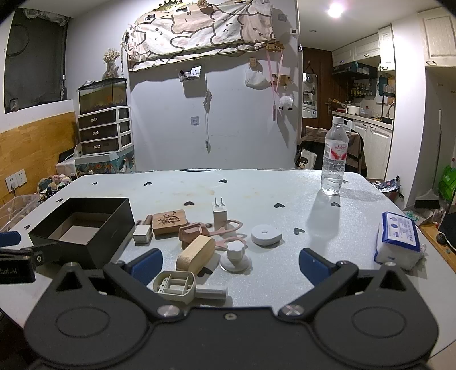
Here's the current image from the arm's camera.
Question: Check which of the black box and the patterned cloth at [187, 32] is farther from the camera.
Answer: the patterned cloth

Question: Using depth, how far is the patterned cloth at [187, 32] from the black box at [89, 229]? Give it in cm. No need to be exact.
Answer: 125 cm

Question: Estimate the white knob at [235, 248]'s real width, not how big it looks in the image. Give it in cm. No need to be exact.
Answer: 3 cm

